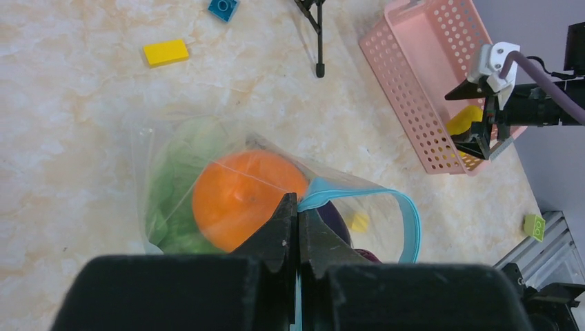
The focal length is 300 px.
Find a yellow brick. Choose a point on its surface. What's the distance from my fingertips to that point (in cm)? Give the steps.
Where the fingertips would meet: at (297, 204), depth ≈ 14.9 cm
Yellow brick: at (163, 53), depth ≈ 37.6 cm
Forward = object depth − fingertip depth = 37.6 − 14.9 = 22.7 cm
Right of the fingertips ≈ -17.0 cm
Down from the fingertips ≈ -16.2 cm
Total distance = √(forward² + right² + down²) = √(22.7² + (-17.0)² + (-16.2)²) = 32.7 cm
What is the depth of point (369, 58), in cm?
49.9
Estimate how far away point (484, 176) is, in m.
0.597
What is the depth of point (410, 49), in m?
0.562
